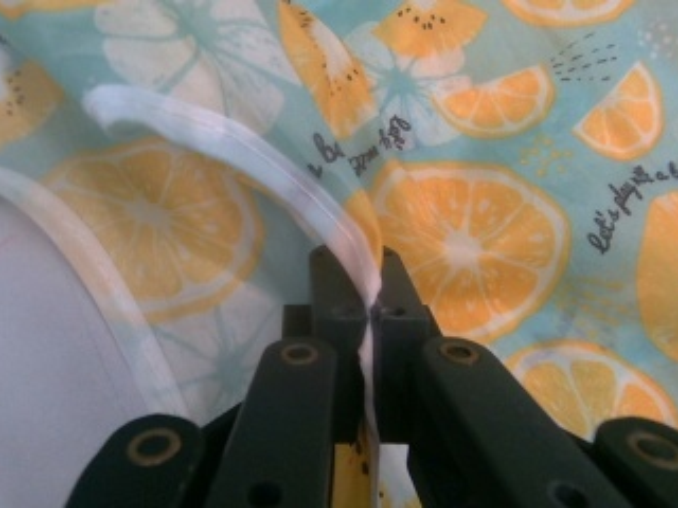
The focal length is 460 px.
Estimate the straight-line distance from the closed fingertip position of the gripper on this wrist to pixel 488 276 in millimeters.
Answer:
33

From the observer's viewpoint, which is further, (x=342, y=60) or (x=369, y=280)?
(x=342, y=60)

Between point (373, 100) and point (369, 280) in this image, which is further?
point (373, 100)

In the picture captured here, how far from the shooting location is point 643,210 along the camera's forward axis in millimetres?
126

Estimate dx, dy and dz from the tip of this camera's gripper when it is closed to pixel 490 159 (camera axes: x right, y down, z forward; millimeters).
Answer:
(40, -32, 16)

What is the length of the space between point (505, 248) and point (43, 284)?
4.59 inches

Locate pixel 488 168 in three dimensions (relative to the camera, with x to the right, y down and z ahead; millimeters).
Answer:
(40, -23, 128)

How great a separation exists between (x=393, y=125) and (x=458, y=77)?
3.8 centimetres

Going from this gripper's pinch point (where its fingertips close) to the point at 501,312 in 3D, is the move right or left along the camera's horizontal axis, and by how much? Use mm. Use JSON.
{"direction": "right", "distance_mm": 33}

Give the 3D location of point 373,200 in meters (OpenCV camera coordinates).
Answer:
(0.008, -0.012, 0.102)

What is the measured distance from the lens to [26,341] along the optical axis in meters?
0.103

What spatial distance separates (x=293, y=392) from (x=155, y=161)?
0.063 meters

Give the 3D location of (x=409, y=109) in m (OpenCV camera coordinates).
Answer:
(0.017, -0.035, 0.112)

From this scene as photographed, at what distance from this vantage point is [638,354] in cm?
10.0

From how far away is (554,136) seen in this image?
13.1 centimetres

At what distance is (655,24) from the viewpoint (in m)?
0.138

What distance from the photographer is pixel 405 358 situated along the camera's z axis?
79 millimetres

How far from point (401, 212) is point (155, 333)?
0.188 ft

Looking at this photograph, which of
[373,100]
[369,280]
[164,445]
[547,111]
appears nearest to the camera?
[164,445]

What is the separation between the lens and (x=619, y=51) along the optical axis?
137mm

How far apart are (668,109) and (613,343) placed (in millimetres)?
78

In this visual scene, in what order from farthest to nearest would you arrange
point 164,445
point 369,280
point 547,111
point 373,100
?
1. point 547,111
2. point 373,100
3. point 369,280
4. point 164,445

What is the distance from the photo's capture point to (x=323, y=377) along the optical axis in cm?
6.6

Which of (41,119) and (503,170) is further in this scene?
(503,170)

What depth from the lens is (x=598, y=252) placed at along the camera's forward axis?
123 millimetres

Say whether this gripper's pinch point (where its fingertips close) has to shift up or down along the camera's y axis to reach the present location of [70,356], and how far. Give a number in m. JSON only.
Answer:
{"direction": "down", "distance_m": 0.018}
